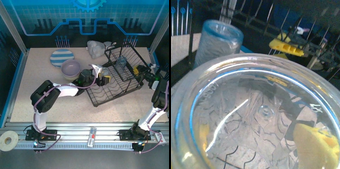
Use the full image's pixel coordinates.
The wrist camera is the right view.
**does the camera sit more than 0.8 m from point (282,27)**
no

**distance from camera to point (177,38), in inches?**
18.1 in

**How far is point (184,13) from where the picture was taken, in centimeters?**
44.8 cm

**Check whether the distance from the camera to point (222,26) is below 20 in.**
yes

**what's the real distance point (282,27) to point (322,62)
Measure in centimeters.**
29.5 cm

